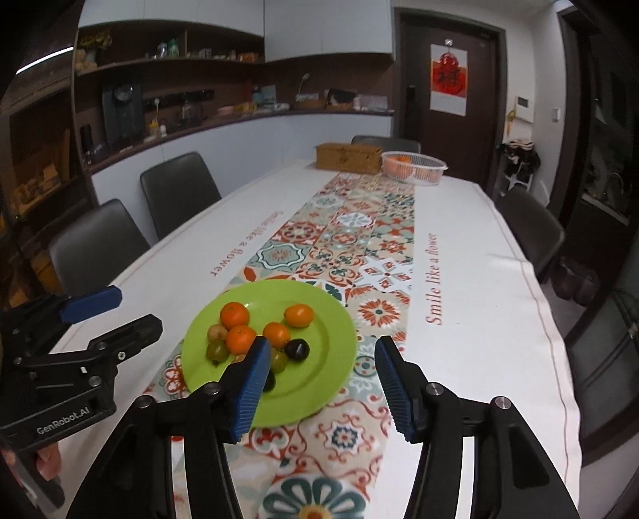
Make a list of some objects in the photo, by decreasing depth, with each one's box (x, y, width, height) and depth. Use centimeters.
black chair: [351, 135, 70, 18]; 107.7 cm
black chair: [140, 152, 81, 88]; 92.6 cm
brown woven box: [316, 143, 66, 31]; 87.8 cm
white plastic basket: [381, 151, 67, 35]; 75.7 cm
green plate: [181, 280, 176, 147]; 24.0 cm

